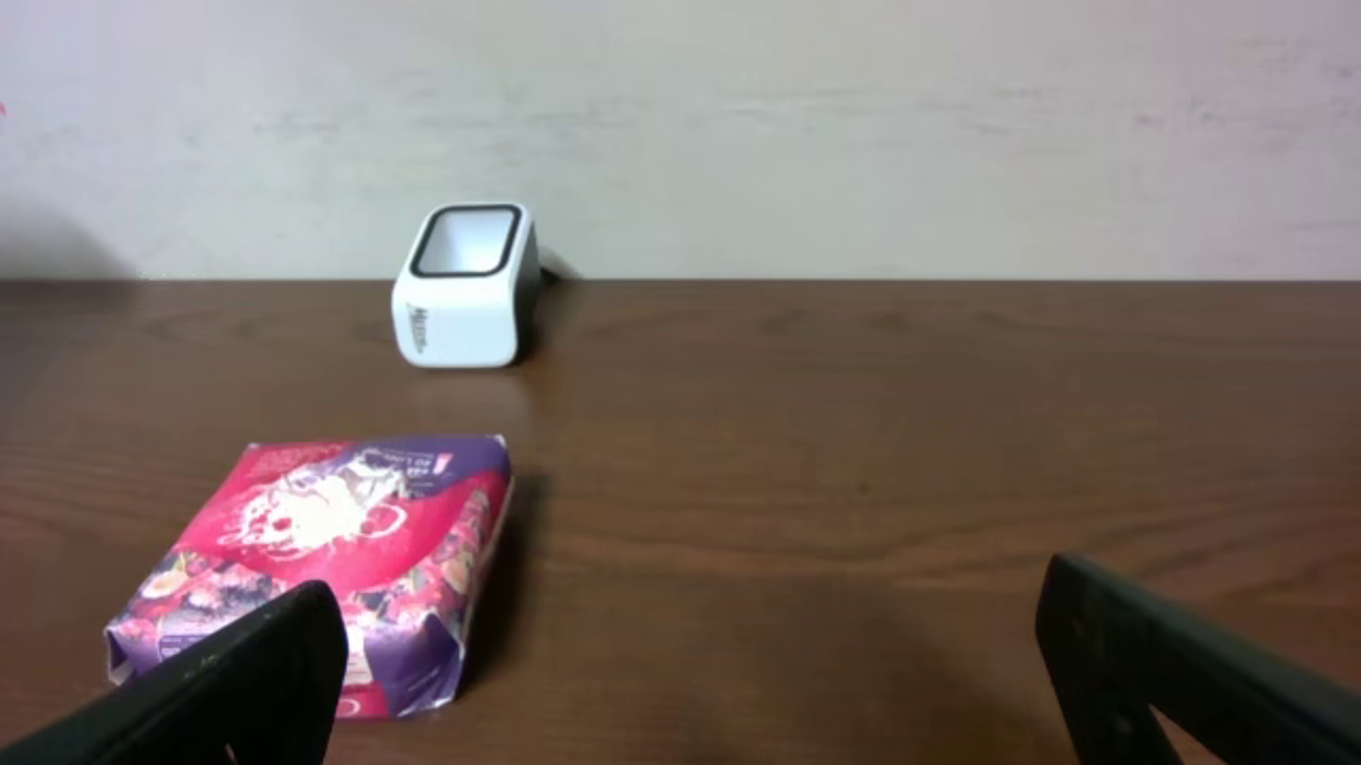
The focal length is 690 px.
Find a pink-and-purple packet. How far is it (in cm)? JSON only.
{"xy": [371, 517], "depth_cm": 28.2}
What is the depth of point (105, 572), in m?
0.340
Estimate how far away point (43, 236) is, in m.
0.663
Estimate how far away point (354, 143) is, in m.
0.579
